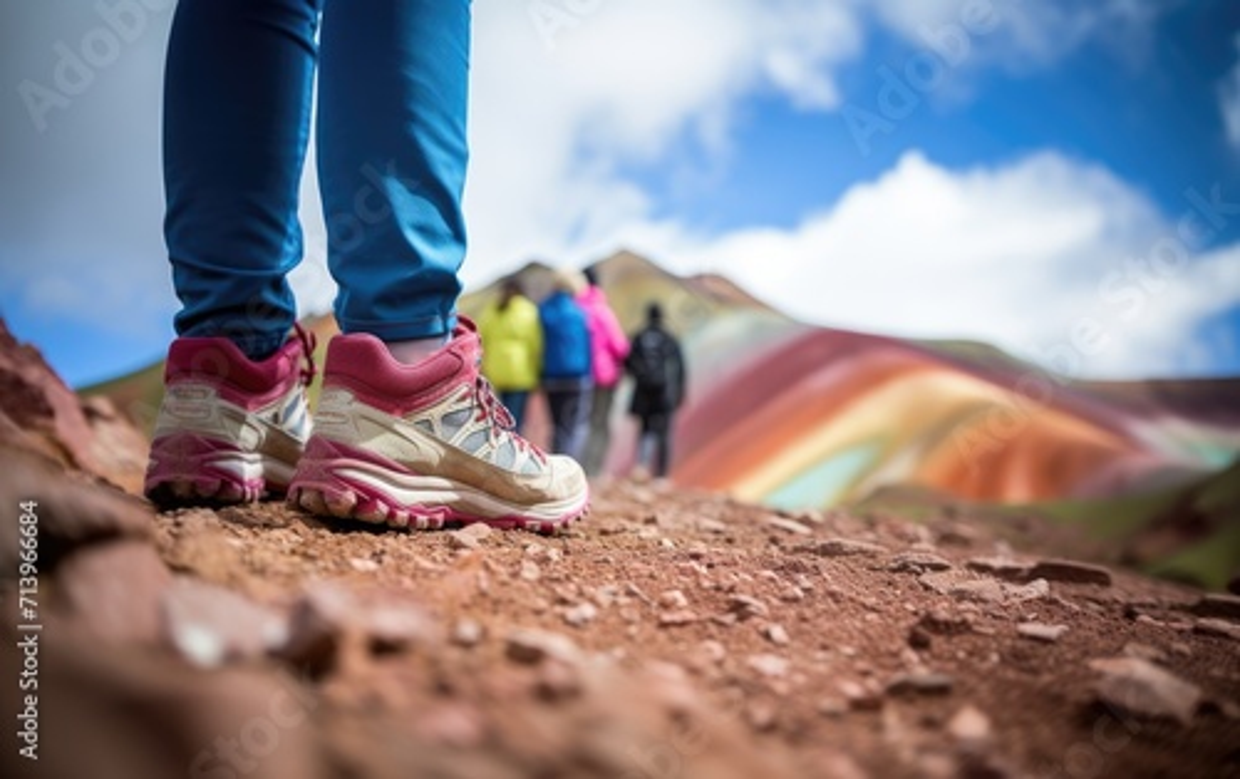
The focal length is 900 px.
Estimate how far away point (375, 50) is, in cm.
72.1
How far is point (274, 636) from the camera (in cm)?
47.2
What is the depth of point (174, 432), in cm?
82.0
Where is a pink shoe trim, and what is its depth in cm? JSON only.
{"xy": [380, 504], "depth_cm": 76.9}
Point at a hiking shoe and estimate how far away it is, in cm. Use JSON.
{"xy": [427, 445], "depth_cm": 79.7}
